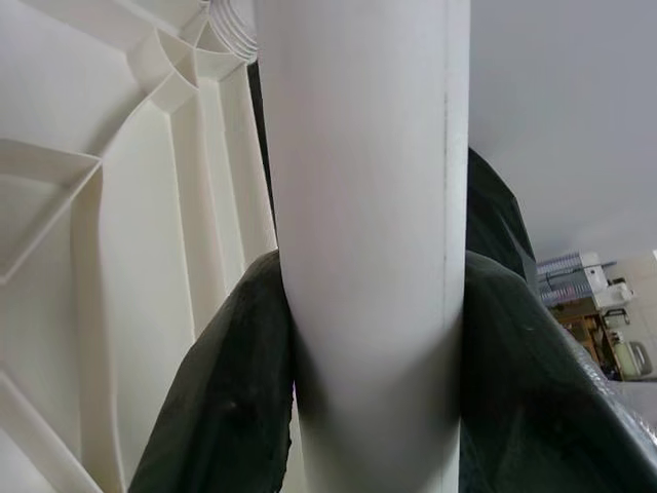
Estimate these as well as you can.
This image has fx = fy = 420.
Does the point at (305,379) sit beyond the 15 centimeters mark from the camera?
No
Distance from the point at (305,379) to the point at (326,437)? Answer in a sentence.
My estimate is 1.1 centimeters.
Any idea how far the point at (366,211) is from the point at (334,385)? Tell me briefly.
approx 3.0 centimeters
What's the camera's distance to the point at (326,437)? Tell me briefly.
About 7.5 centimeters.
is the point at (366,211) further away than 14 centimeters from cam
No
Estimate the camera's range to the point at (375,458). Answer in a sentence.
The depth is 7.2 centimeters.
